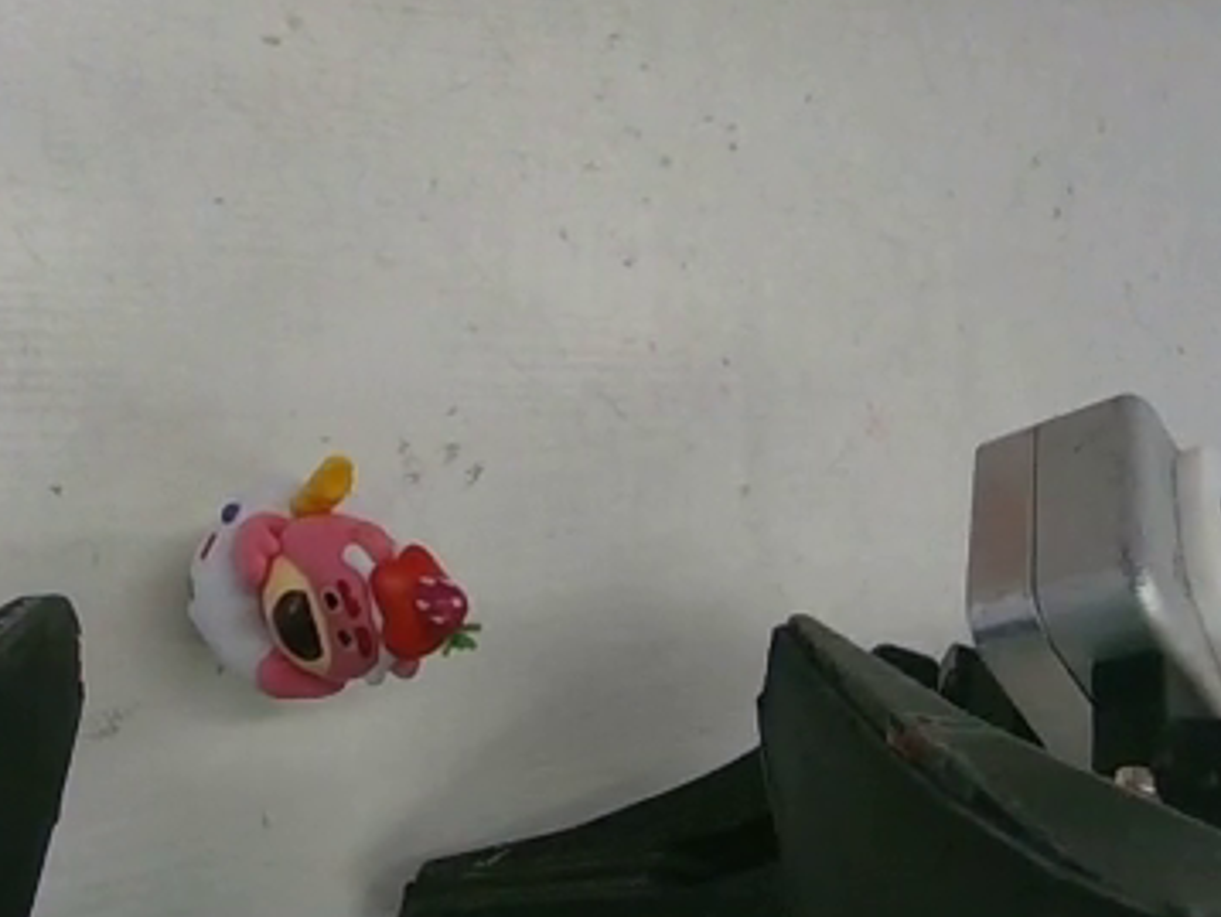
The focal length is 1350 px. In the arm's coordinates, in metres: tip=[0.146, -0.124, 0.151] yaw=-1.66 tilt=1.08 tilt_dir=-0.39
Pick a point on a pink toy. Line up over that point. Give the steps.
Pink toy: at (305, 598)
Spot straight below the gripper: (102, 639)
Gap right in the image ≈ 0.018 m
Gap up in the image ≈ 0.007 m
Image right, in the arm's axes = (cos(yaw), sin(yaw)) = (cos(-1.66), sin(-1.66)) = (-0.089, -0.996)
Image up, in the arm's axes = (-sin(yaw), cos(yaw)) = (0.996, -0.089)
Move = gap right × image right + gap up × image up = 0.018 × (-0.089, -0.996) + 0.007 × (0.996, -0.089) = (0.005, -0.019) m
Goal = tip + move = (0.146, -0.124) + (0.005, -0.019) = (0.151, -0.143) m
Length of the move = √(0.005² + (-0.019)²) = 0.01965 m
Lined up to begin with (within 0.02 m)? 0.01965 < 0.02, so yes
